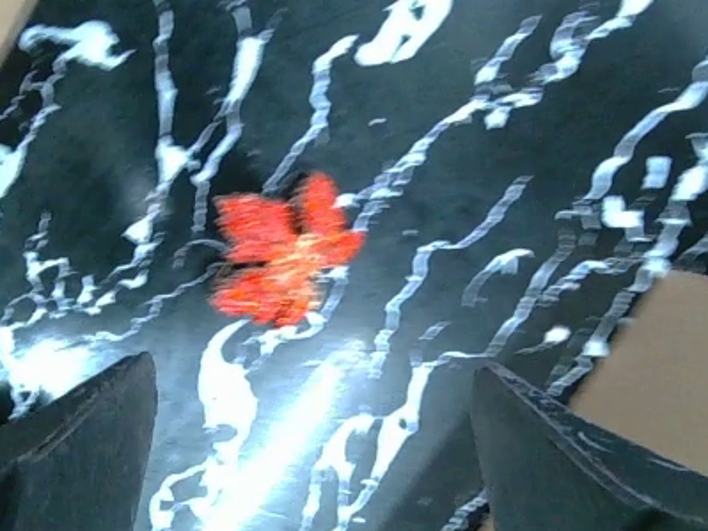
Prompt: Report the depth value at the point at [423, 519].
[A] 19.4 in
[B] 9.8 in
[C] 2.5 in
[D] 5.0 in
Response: [B] 9.8 in

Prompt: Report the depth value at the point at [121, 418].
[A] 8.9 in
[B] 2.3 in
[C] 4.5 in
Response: [C] 4.5 in

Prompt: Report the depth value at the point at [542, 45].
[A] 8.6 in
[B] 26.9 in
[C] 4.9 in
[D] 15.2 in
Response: [A] 8.6 in

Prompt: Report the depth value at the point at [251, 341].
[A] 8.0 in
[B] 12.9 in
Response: [A] 8.0 in

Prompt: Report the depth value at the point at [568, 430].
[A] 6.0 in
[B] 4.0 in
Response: [B] 4.0 in

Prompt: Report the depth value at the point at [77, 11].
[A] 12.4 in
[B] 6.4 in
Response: [B] 6.4 in

